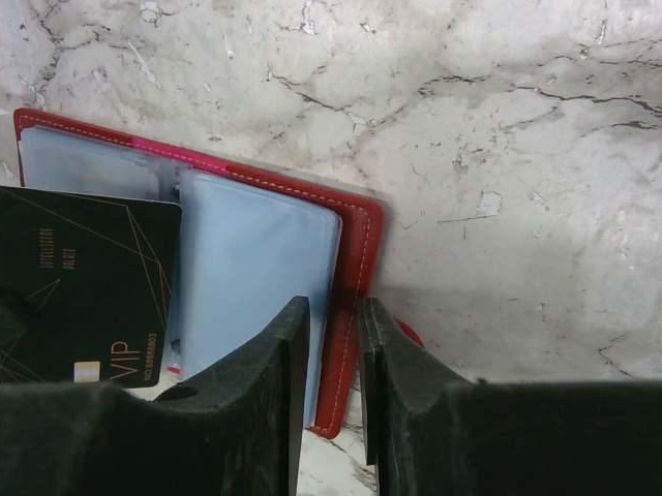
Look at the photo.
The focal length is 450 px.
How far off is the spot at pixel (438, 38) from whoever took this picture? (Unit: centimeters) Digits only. 12.5
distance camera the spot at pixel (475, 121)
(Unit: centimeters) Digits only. 12.8
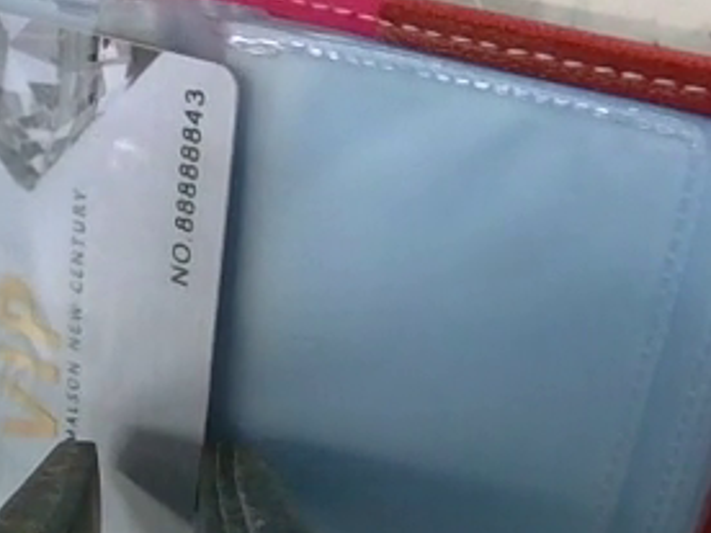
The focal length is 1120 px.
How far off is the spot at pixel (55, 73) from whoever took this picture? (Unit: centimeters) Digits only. 13.9
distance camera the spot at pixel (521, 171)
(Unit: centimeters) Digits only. 12.2
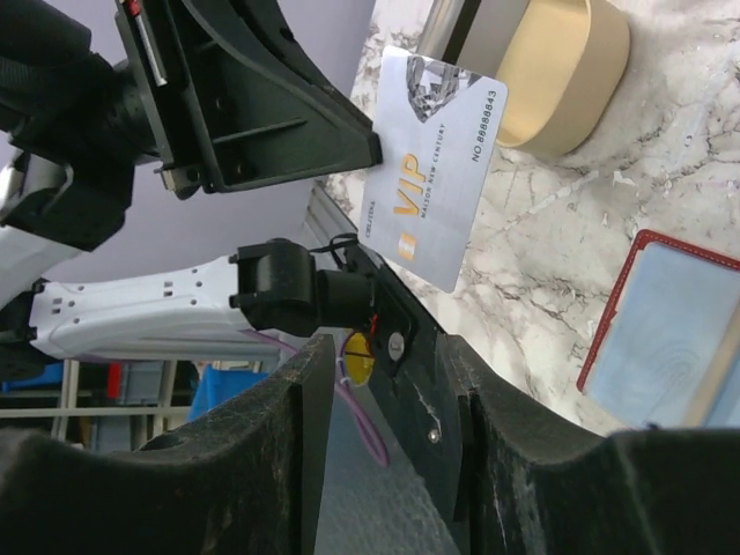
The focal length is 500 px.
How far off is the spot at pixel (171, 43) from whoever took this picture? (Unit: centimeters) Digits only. 22.2
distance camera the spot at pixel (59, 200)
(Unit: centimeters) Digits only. 31.5
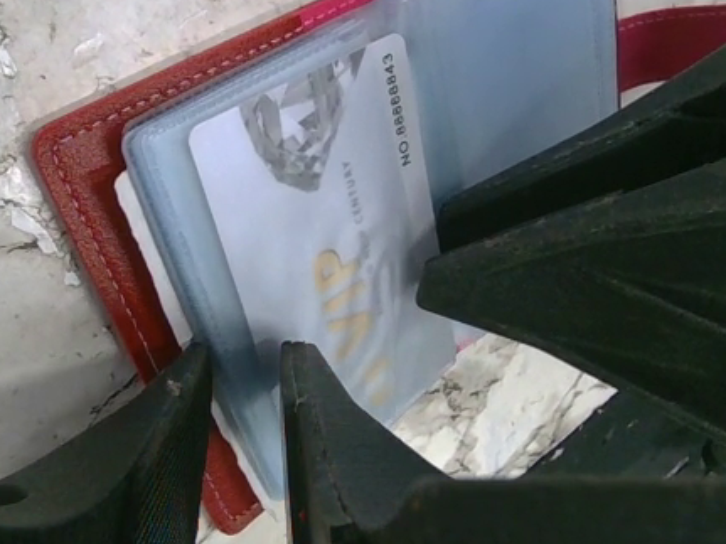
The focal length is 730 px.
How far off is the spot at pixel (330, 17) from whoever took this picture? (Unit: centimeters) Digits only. 14.9
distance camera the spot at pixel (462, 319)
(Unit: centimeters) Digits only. 16.2
